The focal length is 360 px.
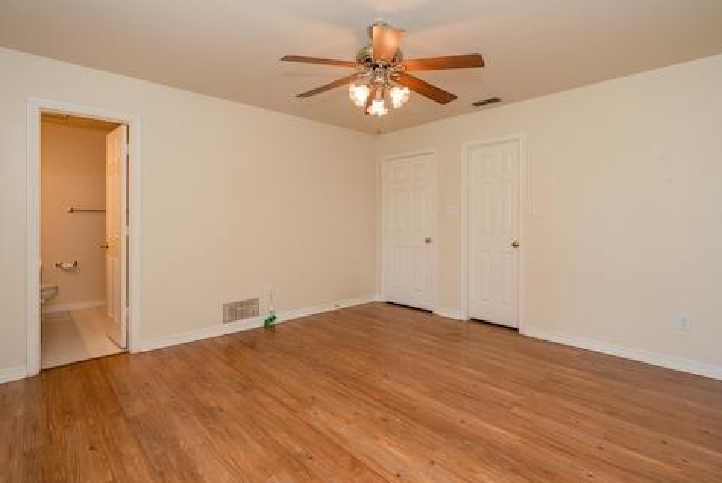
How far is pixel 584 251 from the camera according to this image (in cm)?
357

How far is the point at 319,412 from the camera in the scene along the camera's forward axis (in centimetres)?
245

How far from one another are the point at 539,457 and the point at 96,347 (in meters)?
3.83

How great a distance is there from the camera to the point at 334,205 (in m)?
4.99

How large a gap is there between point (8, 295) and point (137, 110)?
1.81 m

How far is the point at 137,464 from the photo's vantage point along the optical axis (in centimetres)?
194

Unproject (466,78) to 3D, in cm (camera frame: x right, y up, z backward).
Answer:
(94, 147, -318)

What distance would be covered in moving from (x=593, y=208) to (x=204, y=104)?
13.2ft

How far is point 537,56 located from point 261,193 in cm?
306

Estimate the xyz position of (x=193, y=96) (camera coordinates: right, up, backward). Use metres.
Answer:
(-1.70, 1.48, -3.62)

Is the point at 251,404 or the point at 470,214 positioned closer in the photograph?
the point at 251,404

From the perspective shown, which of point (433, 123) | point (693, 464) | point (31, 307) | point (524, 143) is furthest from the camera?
point (433, 123)

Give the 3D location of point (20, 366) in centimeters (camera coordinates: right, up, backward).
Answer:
(-265, -96, -290)

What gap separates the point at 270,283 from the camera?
4373mm

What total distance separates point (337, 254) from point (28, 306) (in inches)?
125

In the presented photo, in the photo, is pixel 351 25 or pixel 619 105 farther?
pixel 619 105

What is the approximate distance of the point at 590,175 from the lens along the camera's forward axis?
3481mm

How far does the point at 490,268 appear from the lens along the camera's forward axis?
4.35 meters

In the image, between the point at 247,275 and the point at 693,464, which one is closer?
the point at 693,464

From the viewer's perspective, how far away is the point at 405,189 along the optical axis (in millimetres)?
5150

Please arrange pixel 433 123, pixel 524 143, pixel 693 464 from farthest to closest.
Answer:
1. pixel 433 123
2. pixel 524 143
3. pixel 693 464

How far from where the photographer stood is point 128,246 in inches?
135

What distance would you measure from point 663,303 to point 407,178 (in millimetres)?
3105
